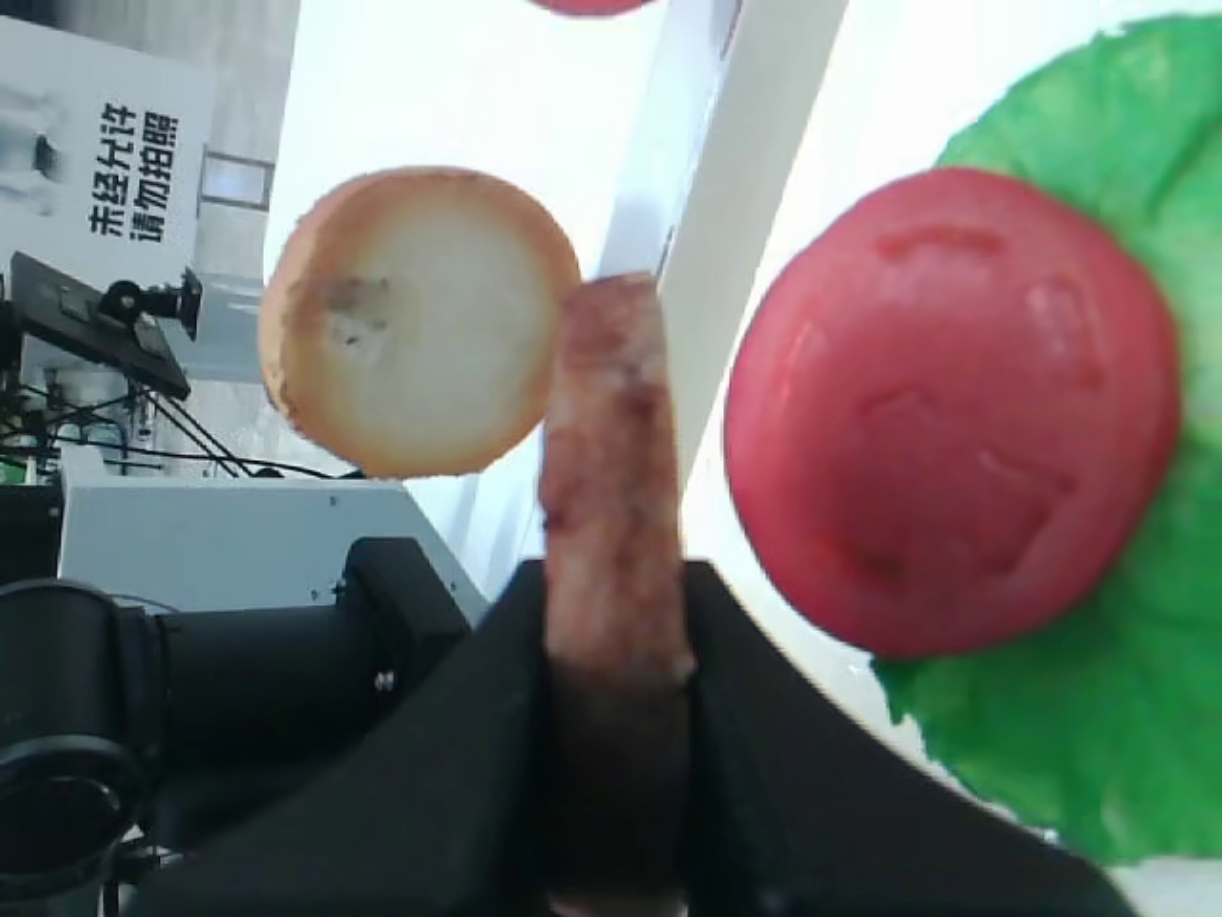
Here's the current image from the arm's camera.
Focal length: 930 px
The width of the tomato slice at x=951, y=400 is 3.0 inches.
